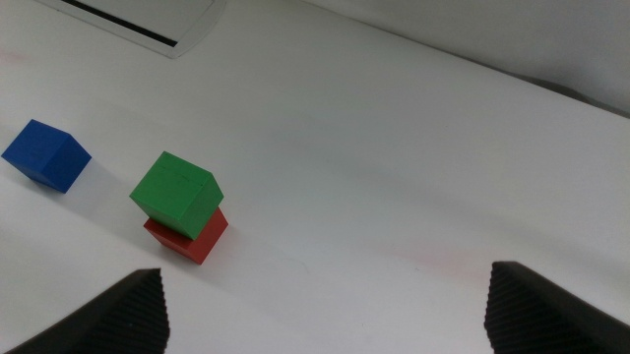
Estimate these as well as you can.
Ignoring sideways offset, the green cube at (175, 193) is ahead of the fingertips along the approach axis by 25.0 cm.
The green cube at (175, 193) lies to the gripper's left.
